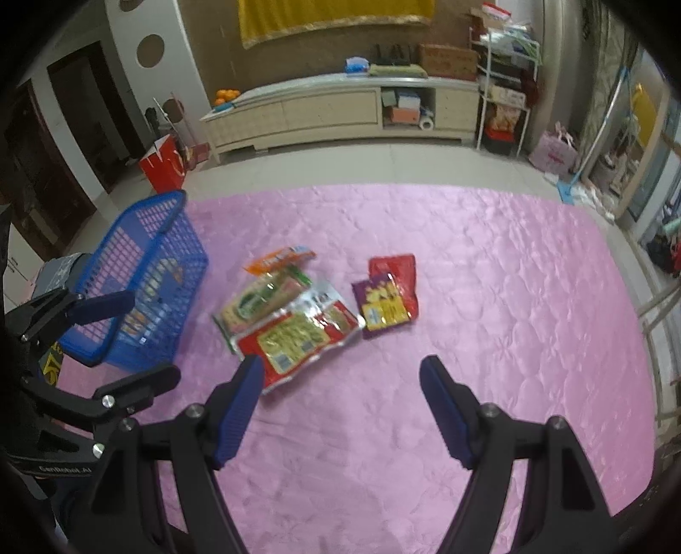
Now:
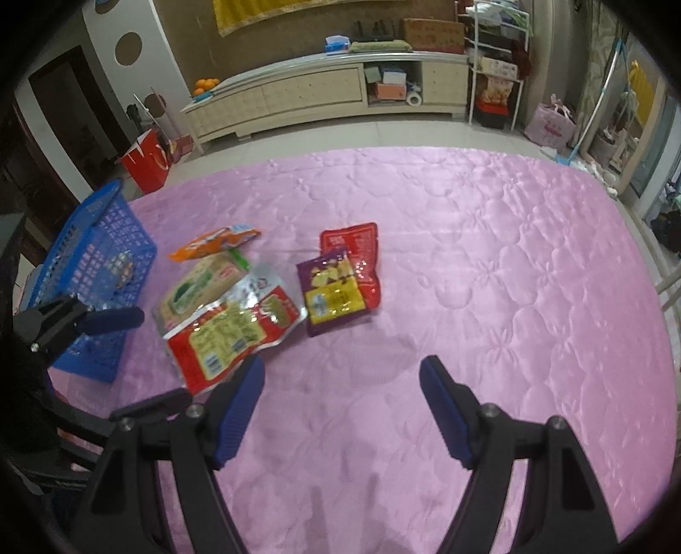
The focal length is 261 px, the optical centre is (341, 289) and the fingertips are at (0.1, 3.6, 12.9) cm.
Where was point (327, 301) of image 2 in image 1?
[379, 313]
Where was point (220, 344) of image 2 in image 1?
[289, 345]
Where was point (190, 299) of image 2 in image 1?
[256, 307]
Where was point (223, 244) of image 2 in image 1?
[288, 262]
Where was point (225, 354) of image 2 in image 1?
[294, 353]
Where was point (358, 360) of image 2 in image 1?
[403, 358]
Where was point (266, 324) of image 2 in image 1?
[329, 330]
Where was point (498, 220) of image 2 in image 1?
[504, 253]
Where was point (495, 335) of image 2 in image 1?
[499, 341]
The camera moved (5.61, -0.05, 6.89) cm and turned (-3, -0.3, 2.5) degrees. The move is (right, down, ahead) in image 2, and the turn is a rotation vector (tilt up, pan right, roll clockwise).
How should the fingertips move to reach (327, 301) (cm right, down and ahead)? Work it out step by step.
Match in image 1: (379, 313)
Lens distortion: small
Without the rotation = (379, 313) rotated by (3, 0.3, -2.5) degrees = (381, 298)
Disparity in x = 381 - 327 = 54 px
Pixels from centre = 381 - 341 = 40 px
Depth = (focal length * move right - pixels from centre * move ahead) / disparity = (261 * 5.61 - 40 * 6.89) / 54 = (1464.21 - 275.6) / 54 = 1188.61 / 54 = 22.0 cm
Right of the camera = (x - centre x) * depth / focal length = (327 - 341) * 22.0 / 261 = -1.2 cm
Down from the camera = (y - centre y) * depth / focal length = (301 - 289) * 22.0 / 261 = 1.0 cm
Offset = (right, down, depth) - fingertips = (-1.2, 1.0, 22.0) - (0.1, 3.6, 12.9) = (-1.3, -2.6, 9.1) cm
Would closing now pinch that exact spot? no
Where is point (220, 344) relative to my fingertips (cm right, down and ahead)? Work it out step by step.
Match in image 1: (289, 345)
Lens distortion: too large to triangulate
Depth ~ 21.3 cm
Right of the camera ~ -11.0 cm
Down from the camera ~ 4.9 cm
Offset = (right, down, depth) - fingertips = (-11.0, 4.9, 21.3) - (0.1, 3.6, 12.9) = (-11.1, 1.3, 8.4) cm
Would closing now pinch that exact spot? no
